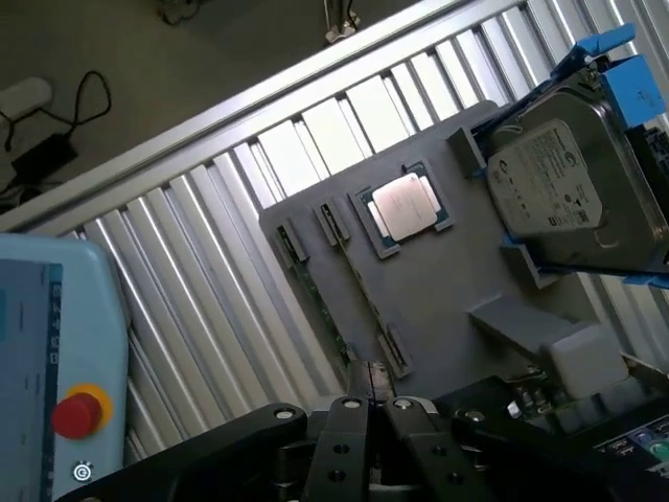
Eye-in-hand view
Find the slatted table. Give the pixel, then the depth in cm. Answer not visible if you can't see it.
(198, 261), 33.4 centimeters
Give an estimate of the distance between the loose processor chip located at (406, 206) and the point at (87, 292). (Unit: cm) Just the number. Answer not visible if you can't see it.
24.3
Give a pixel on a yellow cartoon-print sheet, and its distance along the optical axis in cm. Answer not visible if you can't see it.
not visible
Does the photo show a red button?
Yes.
